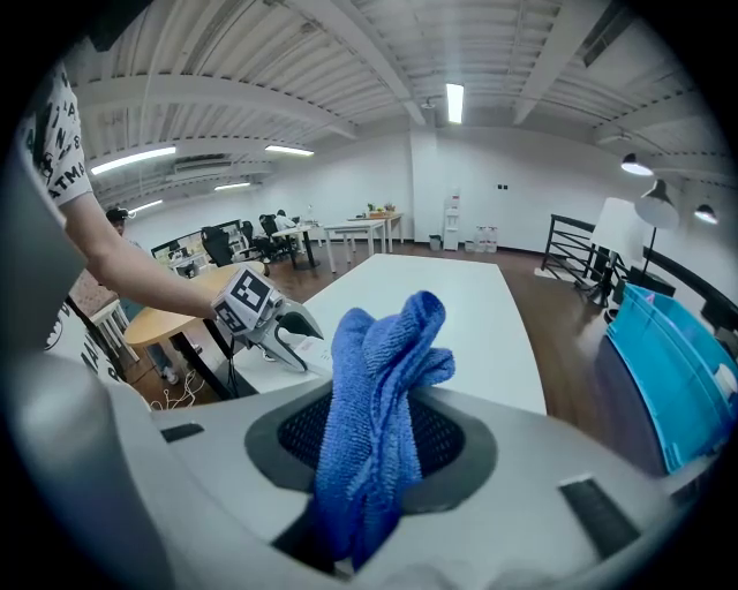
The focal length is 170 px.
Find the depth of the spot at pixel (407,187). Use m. 3.49
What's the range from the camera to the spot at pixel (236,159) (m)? 3.22
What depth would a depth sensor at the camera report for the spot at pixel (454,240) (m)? 3.32
